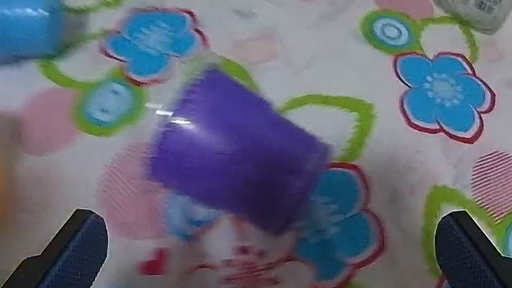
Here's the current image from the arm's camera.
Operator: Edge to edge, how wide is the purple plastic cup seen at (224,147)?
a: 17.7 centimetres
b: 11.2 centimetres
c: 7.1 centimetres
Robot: c
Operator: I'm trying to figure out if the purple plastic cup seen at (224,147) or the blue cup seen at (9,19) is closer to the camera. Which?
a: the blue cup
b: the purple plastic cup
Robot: b
